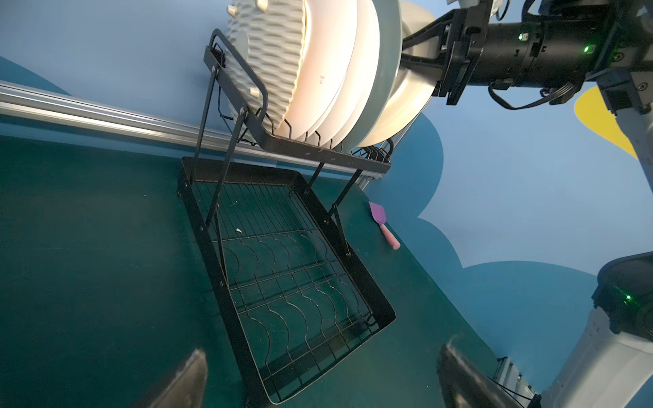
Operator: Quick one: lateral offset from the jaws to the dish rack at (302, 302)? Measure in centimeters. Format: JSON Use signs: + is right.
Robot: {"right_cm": -3.0}
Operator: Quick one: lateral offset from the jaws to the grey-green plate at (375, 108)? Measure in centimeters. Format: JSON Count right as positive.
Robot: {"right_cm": 6.8}
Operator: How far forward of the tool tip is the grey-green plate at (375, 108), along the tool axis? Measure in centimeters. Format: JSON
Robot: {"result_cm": 24.1}
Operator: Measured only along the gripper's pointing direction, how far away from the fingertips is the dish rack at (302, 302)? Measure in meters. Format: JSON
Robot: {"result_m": 0.256}
